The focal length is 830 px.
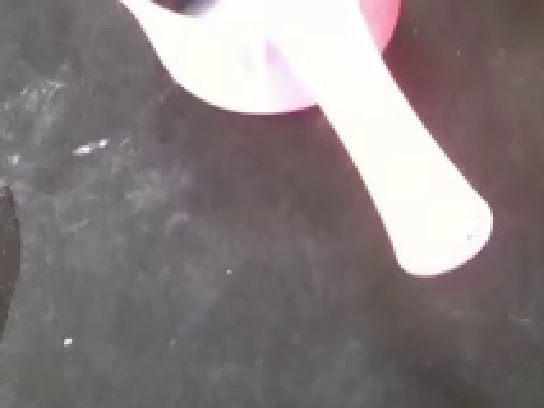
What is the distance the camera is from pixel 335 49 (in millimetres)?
202

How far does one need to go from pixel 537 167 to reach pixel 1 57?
0.178 m

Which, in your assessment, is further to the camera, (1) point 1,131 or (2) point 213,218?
(1) point 1,131

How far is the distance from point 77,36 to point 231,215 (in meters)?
0.086

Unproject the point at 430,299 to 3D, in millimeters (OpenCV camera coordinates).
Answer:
(44, 27, 233)

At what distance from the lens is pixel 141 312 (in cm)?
24.3

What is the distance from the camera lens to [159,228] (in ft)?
0.826

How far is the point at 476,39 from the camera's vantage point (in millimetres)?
260

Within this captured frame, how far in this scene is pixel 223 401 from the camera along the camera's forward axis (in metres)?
0.229

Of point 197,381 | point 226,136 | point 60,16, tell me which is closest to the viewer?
point 197,381

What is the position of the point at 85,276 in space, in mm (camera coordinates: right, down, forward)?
(-56, 22, 249)

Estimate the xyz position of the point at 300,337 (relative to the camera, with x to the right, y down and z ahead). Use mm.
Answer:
(8, 38, 233)

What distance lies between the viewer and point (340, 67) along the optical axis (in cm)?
20.0

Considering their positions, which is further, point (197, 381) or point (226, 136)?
point (226, 136)

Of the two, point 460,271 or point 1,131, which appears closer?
point 460,271

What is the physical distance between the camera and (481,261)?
0.235 meters

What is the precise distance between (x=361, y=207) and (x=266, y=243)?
0.097 ft

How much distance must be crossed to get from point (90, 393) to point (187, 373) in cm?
2.9

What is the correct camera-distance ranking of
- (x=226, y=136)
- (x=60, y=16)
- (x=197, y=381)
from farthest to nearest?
(x=60, y=16)
(x=226, y=136)
(x=197, y=381)

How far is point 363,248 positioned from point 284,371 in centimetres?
4.2

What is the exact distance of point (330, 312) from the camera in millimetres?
234

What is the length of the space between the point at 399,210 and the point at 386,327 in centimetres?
6.3

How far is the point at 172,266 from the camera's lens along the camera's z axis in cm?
24.6
